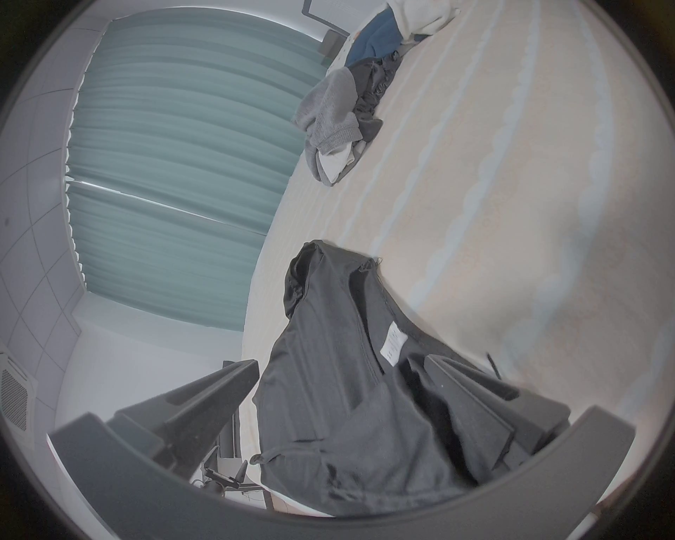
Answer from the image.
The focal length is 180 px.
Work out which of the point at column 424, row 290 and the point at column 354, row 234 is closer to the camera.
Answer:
Comparing how far the point at column 424, row 290 and the point at column 354, row 234 are from the camera, the nearer is the point at column 424, row 290.
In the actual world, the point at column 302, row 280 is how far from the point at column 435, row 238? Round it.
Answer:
The point at column 435, row 238 lies at a distance from the point at column 302, row 280 of about 25 centimetres.
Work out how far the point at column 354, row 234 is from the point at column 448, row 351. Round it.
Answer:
Taking depth into account, the point at column 354, row 234 and the point at column 448, row 351 are 18 centimetres apart.
